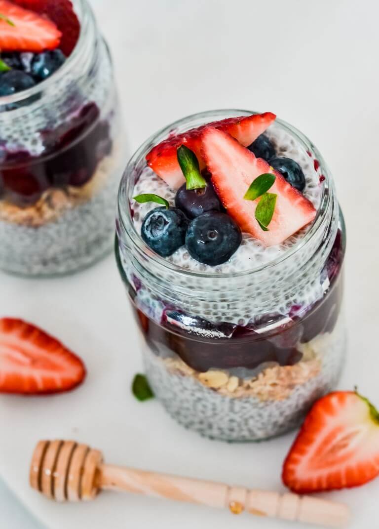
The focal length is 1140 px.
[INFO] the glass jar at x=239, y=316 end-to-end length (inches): 3.9
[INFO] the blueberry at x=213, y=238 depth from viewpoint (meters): 0.312
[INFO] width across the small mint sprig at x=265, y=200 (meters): 0.009
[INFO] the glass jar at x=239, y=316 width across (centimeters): 6.0
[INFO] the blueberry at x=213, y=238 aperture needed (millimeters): 15
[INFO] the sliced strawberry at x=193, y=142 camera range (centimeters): 33.4
